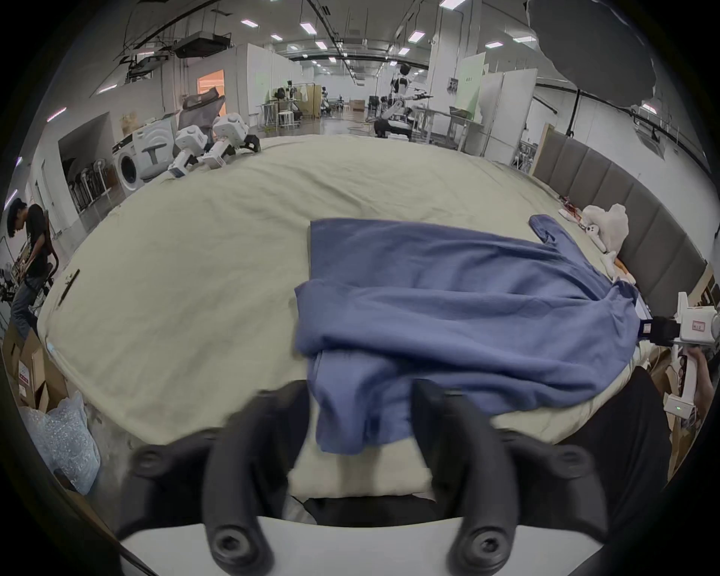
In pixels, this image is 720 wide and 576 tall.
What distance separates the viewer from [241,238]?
0.838 ft

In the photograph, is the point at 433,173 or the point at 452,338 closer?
the point at 452,338

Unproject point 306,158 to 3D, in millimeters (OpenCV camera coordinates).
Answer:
(-155, -369, 521)

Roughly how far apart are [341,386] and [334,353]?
0.028 metres

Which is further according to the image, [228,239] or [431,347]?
[228,239]

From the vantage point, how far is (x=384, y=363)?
5.86 inches

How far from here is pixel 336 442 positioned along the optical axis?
0.363 ft

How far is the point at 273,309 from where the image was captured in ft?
0.611

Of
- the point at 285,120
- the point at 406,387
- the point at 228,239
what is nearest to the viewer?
the point at 406,387

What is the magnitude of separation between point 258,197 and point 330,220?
179 mm

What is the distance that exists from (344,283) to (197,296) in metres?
0.163

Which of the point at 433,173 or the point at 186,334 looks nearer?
the point at 186,334

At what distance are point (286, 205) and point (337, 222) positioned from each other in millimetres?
113

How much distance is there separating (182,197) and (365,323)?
0.554 m

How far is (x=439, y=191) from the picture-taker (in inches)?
16.43

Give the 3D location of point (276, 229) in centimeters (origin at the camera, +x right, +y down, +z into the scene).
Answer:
(-11.5, -8.1, 27.1)

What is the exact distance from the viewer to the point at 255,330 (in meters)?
0.169

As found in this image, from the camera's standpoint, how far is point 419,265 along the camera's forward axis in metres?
0.234

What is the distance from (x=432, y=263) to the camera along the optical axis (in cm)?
24.0

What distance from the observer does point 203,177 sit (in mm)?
455

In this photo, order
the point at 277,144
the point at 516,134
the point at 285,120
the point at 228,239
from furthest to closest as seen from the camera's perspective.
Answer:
the point at 285,120
the point at 516,134
the point at 277,144
the point at 228,239

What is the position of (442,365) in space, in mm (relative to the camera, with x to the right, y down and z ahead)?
(65, 61, 154)

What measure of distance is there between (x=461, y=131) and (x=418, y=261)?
4681 millimetres
